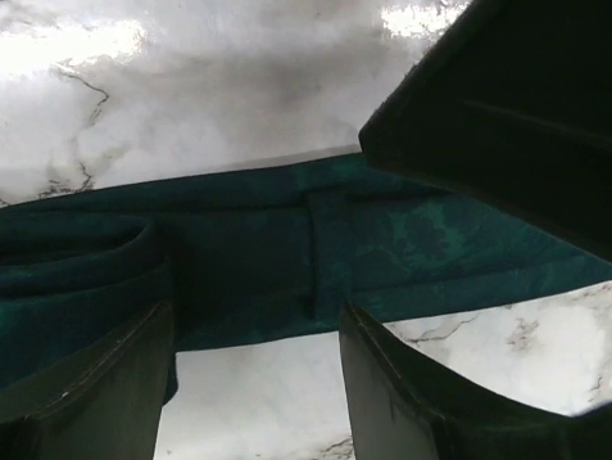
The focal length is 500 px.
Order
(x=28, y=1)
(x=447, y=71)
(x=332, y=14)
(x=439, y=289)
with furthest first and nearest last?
(x=439, y=289), (x=332, y=14), (x=28, y=1), (x=447, y=71)

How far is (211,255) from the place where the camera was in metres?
0.166

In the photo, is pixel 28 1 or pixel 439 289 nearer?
pixel 28 1

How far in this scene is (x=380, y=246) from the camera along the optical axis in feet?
0.588

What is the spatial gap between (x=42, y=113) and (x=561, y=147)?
0.139m

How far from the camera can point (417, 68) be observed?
10.6 centimetres

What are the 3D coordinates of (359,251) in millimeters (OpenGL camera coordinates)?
(19, -8, -177)

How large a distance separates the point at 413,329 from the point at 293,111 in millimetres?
101

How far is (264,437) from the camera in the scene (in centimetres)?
20.3

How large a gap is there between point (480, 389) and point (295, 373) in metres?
0.123

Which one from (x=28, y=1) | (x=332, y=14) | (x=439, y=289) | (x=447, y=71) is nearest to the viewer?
(x=447, y=71)

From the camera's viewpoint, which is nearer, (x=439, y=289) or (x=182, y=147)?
(x=182, y=147)

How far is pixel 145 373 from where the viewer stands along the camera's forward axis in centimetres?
11.5

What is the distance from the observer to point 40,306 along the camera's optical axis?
11.8cm

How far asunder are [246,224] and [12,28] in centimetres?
9.0

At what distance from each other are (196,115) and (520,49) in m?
0.103

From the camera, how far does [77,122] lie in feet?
0.501

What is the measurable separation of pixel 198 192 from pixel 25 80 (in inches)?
2.40

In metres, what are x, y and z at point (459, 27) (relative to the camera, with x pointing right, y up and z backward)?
(0.027, 0.035, -0.091)

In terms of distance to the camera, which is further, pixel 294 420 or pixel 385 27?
pixel 294 420

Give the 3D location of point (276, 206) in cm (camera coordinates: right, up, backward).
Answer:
(-1.0, 0.8, -17.1)

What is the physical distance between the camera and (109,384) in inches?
3.60

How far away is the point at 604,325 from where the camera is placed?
0.235 metres
